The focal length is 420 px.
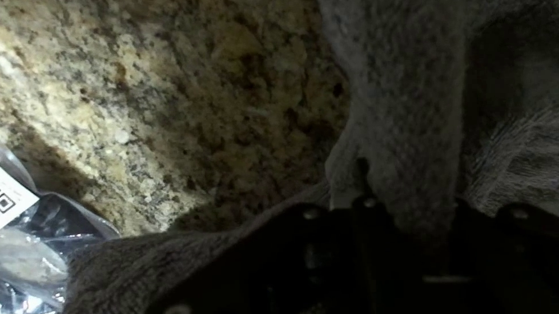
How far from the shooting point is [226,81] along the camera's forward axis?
0.823ft

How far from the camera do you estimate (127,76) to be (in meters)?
0.257

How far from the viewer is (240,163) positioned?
0.281 metres

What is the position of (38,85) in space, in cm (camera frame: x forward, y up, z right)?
(26.8, 4.4, -14.6)

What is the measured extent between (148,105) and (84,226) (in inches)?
3.96

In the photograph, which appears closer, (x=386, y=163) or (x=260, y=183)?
(x=386, y=163)

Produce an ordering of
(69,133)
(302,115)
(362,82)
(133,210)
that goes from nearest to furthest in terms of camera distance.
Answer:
(362,82) < (302,115) < (69,133) < (133,210)

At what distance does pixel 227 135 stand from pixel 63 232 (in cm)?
13.1

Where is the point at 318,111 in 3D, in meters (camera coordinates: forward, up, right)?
(0.254, 0.028, 0.024)

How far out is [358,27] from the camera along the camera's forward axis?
10.6cm

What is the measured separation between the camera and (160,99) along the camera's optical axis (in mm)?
263

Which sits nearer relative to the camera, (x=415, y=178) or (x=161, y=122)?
(x=415, y=178)

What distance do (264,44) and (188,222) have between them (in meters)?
0.148

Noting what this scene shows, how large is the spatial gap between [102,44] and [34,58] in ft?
0.146

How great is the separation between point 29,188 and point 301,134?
0.564 feet

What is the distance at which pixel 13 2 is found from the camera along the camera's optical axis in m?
0.243

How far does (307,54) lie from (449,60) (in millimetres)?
139

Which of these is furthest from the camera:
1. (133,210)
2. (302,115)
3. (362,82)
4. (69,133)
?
(133,210)

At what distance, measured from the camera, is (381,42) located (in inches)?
4.13

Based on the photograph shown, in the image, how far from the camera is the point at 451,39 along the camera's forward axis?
0.103m

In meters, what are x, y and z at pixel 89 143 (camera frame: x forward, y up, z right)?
(0.287, 0.009, -0.124)

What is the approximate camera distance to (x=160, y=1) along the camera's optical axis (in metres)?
0.231

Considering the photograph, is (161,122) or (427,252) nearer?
(427,252)
